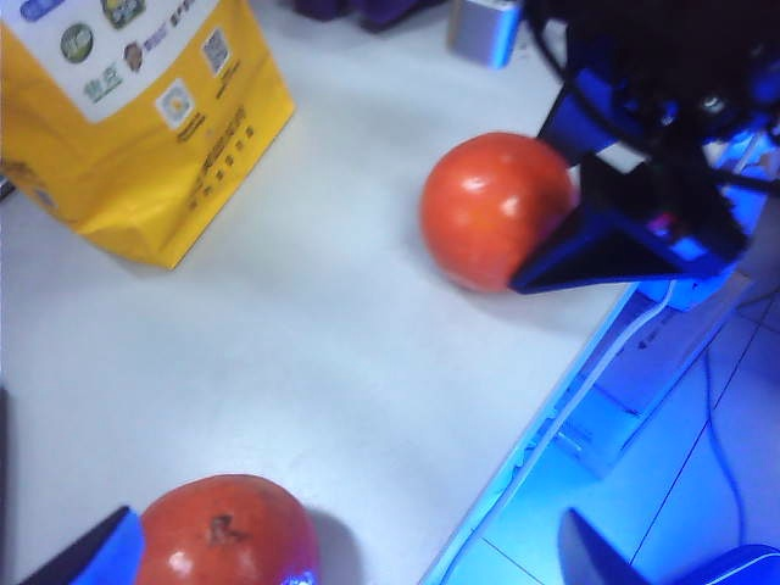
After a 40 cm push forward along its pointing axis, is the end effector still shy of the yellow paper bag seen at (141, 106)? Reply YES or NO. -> NO
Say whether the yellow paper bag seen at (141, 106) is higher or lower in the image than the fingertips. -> In the image, the yellow paper bag seen at (141, 106) appears higher than the fingertips.
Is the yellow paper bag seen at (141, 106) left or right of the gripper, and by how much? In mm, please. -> About 118 mm left.
